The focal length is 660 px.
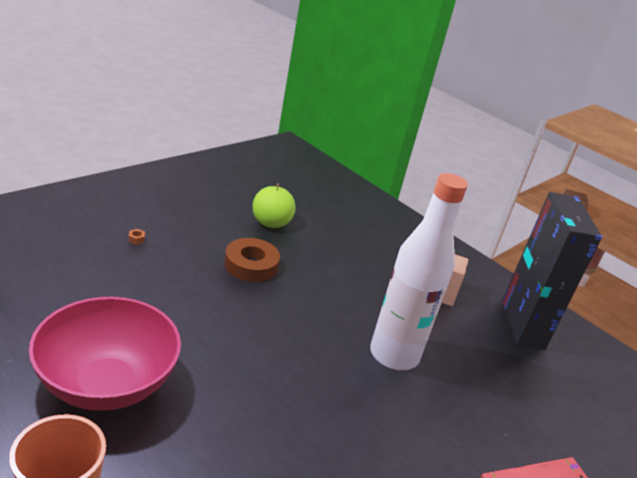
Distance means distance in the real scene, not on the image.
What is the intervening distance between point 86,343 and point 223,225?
0.983 feet

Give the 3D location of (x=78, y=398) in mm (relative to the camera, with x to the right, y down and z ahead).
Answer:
(-211, 140, 577)

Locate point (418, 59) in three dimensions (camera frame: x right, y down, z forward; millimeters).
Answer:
(238, -428, 1571)

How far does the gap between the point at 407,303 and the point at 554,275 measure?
0.634 ft

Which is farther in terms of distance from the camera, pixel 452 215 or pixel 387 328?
pixel 387 328

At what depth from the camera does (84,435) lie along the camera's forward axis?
0.513 metres

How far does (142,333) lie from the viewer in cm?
69.0

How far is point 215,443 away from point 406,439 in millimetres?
192

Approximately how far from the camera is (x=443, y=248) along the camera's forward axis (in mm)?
671

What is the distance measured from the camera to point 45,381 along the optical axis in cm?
58.2

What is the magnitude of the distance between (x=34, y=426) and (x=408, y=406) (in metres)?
0.376

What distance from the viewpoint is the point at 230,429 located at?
63.7 centimetres

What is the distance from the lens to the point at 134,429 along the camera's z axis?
616mm

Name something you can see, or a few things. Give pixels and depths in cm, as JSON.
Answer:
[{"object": "bottle", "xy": [419, 280], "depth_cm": 68.2}, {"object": "box", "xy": [549, 269], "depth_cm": 76.8}, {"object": "bowl", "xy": [105, 352], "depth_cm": 68.3}]

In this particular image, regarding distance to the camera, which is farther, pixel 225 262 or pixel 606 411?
pixel 225 262

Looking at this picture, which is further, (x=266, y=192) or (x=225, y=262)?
(x=266, y=192)

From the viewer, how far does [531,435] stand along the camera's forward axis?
2.308 feet

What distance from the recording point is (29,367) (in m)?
0.654
